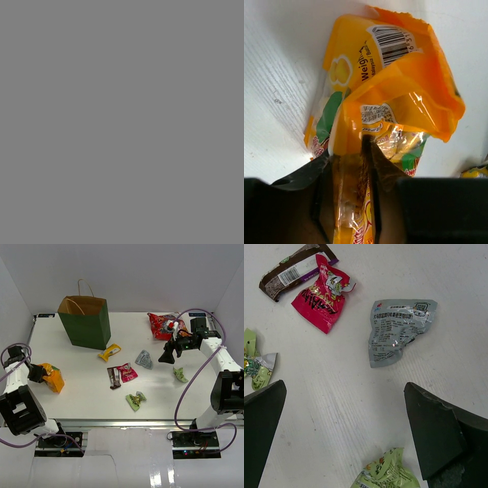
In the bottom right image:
How far must the arm move sideways so the gripper is aligned with the pink packet at 318,300?
=> left: 48 mm
In which direction and by how much should the end effector translate sideways to align with the brown packet at 292,268?
=> left: 92 mm
Distance between end-effector fingertips and the silver-grey packet at 398,331?
=> 151 mm
What advance is still needed to bring the fingertips level with the brown packet at 292,268?
=> 241 mm
Along the tool's pointing axis, how far past the tip is the pink packet at 318,300?
=> 196 mm
